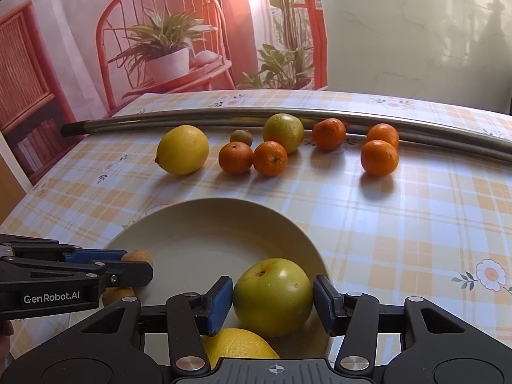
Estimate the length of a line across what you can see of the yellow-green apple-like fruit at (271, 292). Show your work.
True size ≈ 4.0 cm
Edges: (269, 258), (275, 337)
Size in pixels = √((275 - 269)² + (337 - 258)²) = 79 px
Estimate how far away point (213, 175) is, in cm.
30.7
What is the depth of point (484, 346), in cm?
5.2
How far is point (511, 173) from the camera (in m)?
0.242
